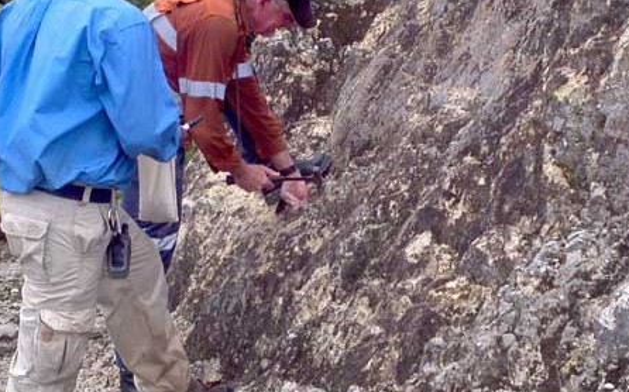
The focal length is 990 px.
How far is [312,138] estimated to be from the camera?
20.6ft

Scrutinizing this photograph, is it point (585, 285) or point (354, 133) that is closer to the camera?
point (585, 285)

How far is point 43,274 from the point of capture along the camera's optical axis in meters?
3.78

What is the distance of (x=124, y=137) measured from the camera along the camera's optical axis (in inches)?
141

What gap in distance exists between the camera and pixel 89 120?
142 inches

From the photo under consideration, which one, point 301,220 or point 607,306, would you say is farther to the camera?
point 301,220

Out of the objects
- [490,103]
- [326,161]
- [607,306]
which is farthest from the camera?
[326,161]

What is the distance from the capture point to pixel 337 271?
4862mm

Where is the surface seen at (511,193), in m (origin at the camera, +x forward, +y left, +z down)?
(4.17, -0.83, -0.01)

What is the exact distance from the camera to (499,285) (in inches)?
156

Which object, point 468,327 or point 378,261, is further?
point 378,261

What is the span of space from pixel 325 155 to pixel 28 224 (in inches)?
89.2

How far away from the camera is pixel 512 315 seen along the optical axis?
369cm

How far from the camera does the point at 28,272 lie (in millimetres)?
3811

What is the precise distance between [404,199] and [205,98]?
110 centimetres

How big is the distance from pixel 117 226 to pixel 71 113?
1.79ft

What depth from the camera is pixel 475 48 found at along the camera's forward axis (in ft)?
17.2

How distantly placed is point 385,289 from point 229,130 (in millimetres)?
1228

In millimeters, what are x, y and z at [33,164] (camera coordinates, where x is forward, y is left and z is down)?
(3588, 1004, -114)

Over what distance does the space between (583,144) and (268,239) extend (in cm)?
209

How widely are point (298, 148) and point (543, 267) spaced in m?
2.73

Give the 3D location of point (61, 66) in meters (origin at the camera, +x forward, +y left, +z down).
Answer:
(3.48, 0.88, -0.45)

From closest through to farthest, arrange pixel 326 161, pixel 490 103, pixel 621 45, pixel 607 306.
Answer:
pixel 607 306 < pixel 621 45 < pixel 490 103 < pixel 326 161
